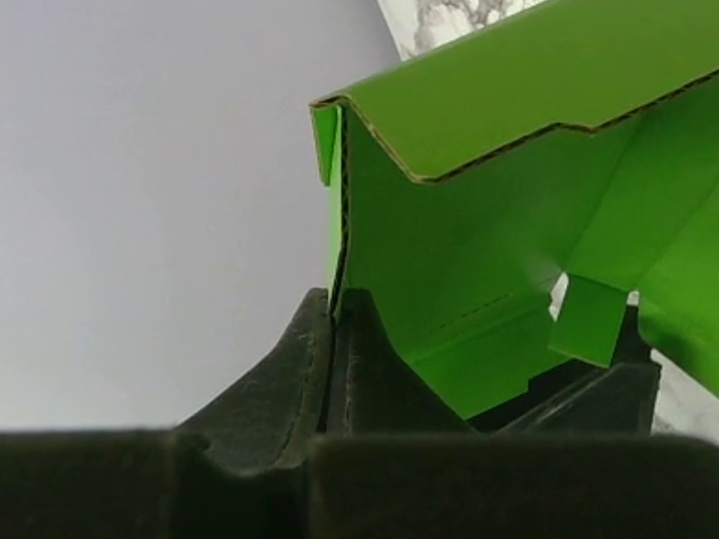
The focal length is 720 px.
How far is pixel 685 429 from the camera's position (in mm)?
394

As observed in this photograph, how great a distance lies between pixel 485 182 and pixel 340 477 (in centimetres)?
13.2

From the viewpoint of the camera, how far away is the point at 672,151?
189 millimetres

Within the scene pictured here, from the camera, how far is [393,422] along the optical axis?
8.2 cm

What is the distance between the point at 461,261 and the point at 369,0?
63.8cm

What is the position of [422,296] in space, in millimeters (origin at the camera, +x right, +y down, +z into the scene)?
(16, 7, 188)

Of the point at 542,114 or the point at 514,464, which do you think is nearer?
the point at 514,464

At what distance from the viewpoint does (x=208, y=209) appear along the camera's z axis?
0.76 m

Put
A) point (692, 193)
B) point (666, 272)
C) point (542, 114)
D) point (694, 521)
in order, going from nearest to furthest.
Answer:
point (694, 521)
point (542, 114)
point (692, 193)
point (666, 272)

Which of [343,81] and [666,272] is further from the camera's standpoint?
[343,81]

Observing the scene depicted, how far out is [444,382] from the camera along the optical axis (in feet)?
0.78

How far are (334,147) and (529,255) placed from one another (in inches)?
4.06

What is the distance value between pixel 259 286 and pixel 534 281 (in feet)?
1.84

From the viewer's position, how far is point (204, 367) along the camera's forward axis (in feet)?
2.52

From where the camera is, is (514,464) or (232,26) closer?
(514,464)

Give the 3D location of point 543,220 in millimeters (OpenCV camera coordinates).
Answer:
(51, -13, 196)

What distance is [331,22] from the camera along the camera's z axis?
2.471 ft

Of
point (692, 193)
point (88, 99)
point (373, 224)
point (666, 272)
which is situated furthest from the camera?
point (88, 99)

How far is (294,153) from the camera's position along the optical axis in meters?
0.76

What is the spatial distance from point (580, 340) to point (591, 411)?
0.93 inches

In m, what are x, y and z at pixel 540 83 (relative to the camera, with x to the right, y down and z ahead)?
(0.028, -0.029, 0.108)

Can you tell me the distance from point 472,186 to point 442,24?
0.40 meters

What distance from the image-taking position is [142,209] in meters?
0.75
